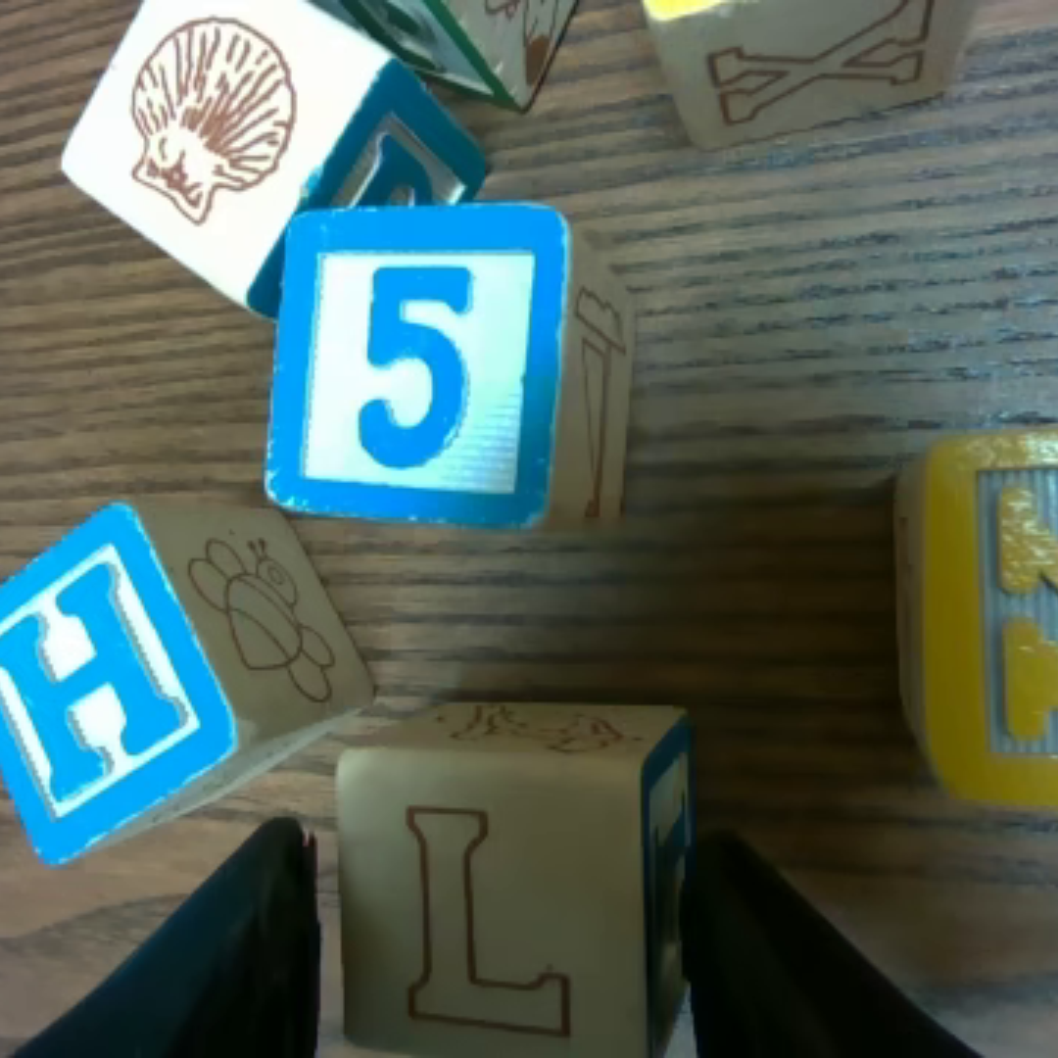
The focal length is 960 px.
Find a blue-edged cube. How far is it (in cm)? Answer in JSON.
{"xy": [456, 327], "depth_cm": 8.8}
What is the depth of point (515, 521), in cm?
8.7
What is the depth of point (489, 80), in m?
0.11
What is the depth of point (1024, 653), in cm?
7.4
